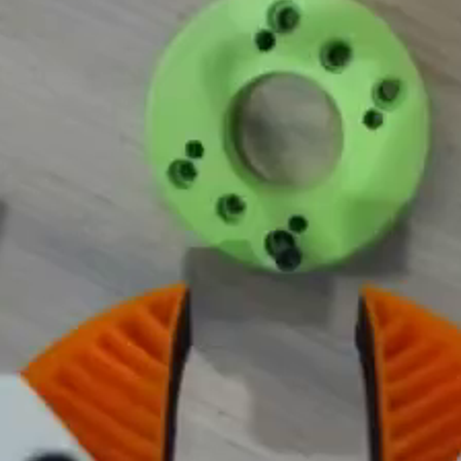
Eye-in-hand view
Give the depth of the lime-green round plate relative to the camera.
A) 9.0 cm
B) 22.9 cm
C) 36.4 cm
D) 14.4 cm
Answer: B
Edge to edge, how wide is the lime-green round plate?
A) 14.8 cm
B) 9.0 cm
Answer: B
